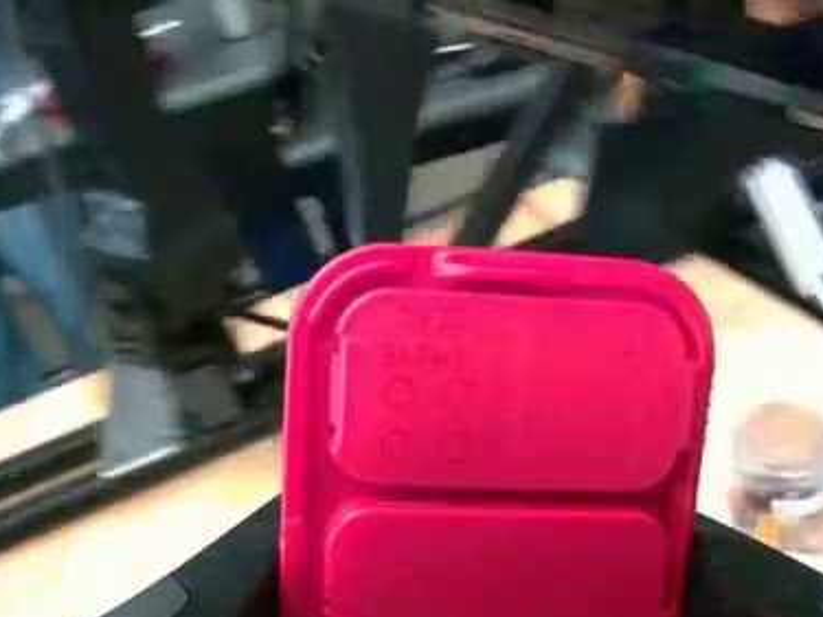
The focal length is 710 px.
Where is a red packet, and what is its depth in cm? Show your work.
Position in the image: (492, 528)
Endpoints: (282, 515), (692, 527)
Size in the image = √((692 − 282)² + (527 − 515)²) = 410 px
Real size ≈ 4.6 cm
Depth = focal length × real size ÷ size in the image = 710 × 4.6 ÷ 410 = 8.0 cm
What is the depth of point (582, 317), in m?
0.074
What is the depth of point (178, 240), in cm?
37.9
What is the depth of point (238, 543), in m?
0.085
